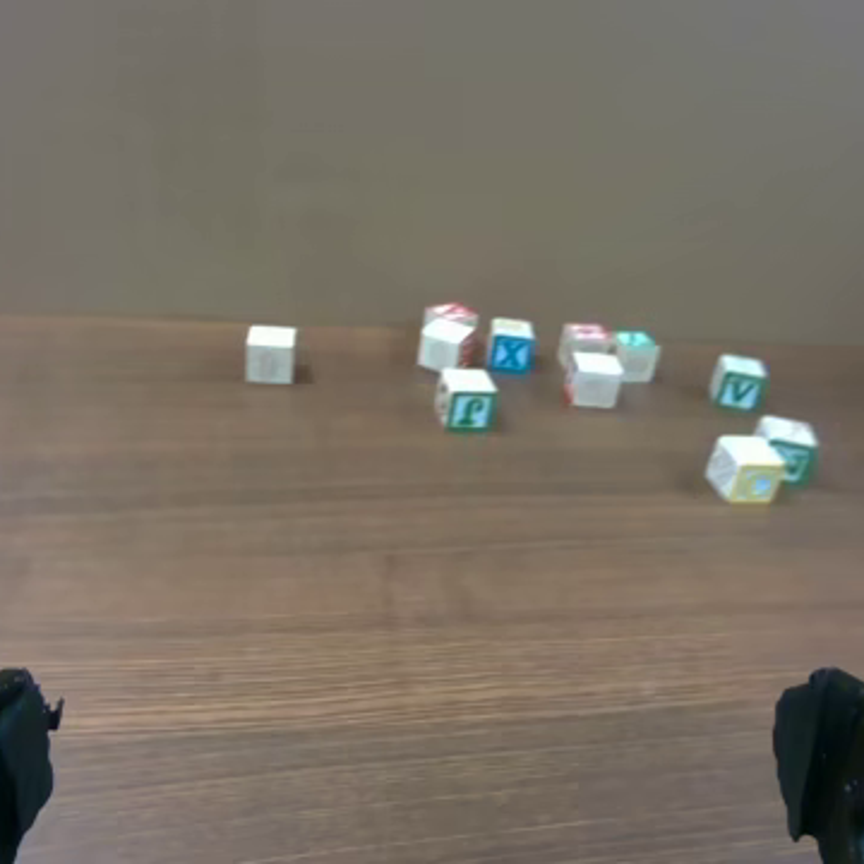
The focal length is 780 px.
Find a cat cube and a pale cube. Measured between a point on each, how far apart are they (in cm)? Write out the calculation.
Cat cube: pixel (464, 392), depth ≈ 49.0 cm
Pale cube: pixel (594, 380), depth ≈ 54.4 cm
Offset across the image ≈ 9.3 cm
Depth offset = 54.4 − 49.0 = 5.4 cm
Straight-line distance = √(offset across the image² + depth offset²) = √(9.3² + 5.4²) = 10.8 cm
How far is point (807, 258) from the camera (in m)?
0.674
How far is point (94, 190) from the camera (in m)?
0.547
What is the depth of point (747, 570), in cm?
41.1
